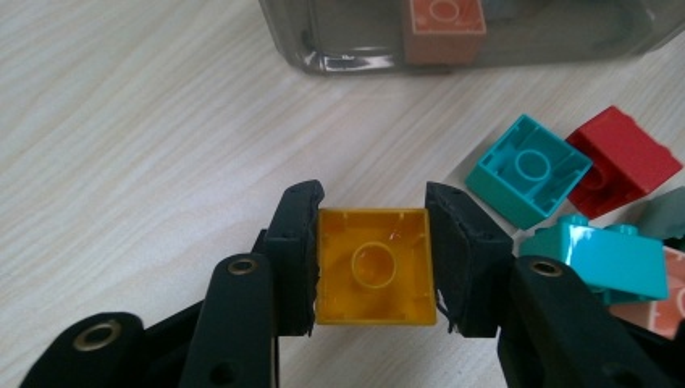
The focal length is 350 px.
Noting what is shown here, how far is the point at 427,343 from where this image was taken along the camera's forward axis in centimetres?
13.2

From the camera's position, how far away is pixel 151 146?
166 mm

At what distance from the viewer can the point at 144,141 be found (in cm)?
16.7

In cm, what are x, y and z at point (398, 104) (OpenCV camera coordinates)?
(2.7, -4.4, 17.1)

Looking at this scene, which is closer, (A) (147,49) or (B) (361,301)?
(B) (361,301)

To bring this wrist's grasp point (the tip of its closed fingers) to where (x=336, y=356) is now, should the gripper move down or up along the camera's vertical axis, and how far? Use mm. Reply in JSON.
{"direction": "down", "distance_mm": 53}

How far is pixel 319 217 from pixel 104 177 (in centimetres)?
12.1

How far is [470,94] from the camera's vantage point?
0.172 m

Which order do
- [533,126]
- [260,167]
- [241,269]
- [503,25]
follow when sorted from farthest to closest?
[503,25], [260,167], [533,126], [241,269]

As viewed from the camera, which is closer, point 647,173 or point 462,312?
point 462,312

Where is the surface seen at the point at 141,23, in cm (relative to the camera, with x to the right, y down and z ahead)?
(-11.2, -9.6, 19.4)

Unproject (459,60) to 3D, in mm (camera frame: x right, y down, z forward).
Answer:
(55, -63, 165)

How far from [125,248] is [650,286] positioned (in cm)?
19.2

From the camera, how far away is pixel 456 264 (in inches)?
3.22

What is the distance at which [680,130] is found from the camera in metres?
0.162

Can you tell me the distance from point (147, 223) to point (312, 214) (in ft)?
0.320

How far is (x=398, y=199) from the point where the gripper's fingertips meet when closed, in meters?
0.043

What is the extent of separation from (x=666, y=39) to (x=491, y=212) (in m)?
0.117

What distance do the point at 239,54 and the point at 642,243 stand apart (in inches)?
7.47

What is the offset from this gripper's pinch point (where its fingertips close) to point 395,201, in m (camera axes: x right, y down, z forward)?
(0.013, -0.004, 0.039)

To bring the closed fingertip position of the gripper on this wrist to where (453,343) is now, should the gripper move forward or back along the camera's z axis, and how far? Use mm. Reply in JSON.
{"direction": "forward", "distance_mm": 18}

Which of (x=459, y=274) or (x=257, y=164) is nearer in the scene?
(x=459, y=274)

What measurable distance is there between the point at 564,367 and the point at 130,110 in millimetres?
196

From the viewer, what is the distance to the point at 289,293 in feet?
0.256

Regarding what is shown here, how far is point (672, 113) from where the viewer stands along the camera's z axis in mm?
165

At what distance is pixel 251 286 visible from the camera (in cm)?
6.5

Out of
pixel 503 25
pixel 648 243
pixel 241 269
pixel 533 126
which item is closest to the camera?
pixel 241 269
